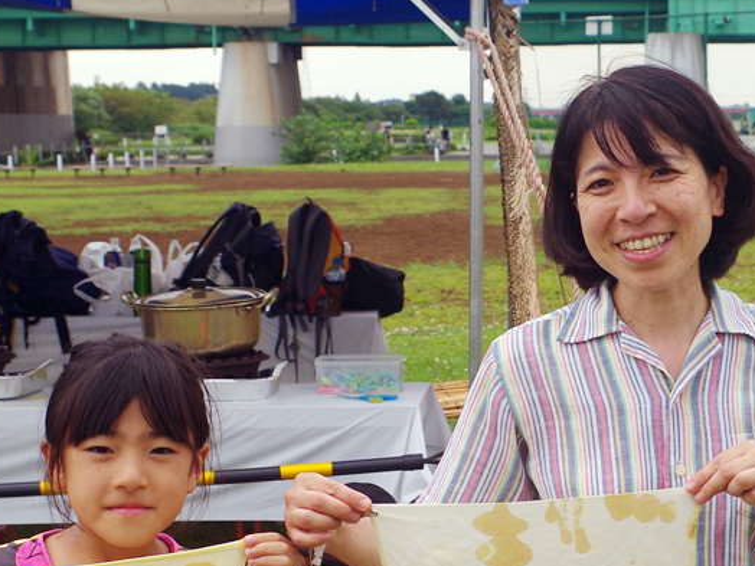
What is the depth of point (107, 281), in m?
6.844
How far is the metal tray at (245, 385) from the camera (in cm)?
522.3
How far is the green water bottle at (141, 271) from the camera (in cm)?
593.0
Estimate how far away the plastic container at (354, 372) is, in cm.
530.9
